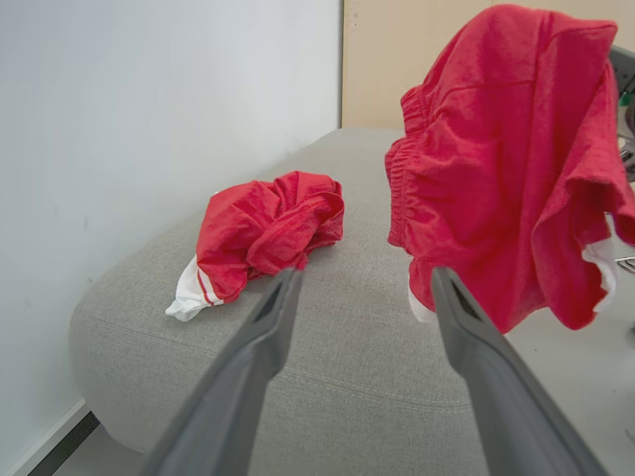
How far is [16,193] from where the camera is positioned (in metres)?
0.461

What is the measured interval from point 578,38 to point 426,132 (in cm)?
8.7

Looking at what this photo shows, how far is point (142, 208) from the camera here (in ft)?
2.158

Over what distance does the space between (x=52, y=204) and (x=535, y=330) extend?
3.360 feet

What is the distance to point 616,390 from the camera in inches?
23.10

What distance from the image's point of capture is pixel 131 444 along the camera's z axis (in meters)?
0.459

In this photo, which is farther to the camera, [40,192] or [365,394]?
[40,192]

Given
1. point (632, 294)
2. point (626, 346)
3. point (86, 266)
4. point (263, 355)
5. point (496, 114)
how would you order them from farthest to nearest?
point (632, 294) → point (626, 346) → point (86, 266) → point (496, 114) → point (263, 355)

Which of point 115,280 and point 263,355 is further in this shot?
point 115,280

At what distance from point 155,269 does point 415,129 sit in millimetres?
378

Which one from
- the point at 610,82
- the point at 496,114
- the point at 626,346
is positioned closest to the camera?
the point at 610,82

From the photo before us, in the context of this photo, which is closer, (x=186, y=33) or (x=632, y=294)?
(x=186, y=33)

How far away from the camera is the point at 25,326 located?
49.3 centimetres

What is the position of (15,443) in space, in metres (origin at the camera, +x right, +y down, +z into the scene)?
(-0.451, 0.307, 0.491)

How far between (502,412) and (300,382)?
11.33 inches

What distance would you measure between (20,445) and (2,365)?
142mm

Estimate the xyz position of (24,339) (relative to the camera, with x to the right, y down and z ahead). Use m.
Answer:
(-0.424, 0.148, 0.493)

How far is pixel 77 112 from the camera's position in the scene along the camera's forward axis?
52.1 cm

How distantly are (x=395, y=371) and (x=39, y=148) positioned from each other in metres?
0.552

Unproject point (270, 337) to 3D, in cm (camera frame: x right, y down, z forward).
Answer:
(-1.2, 2.5, 8.2)

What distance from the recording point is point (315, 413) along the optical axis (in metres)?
0.309

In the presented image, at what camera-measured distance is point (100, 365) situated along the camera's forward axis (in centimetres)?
39.6

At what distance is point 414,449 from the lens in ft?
0.927
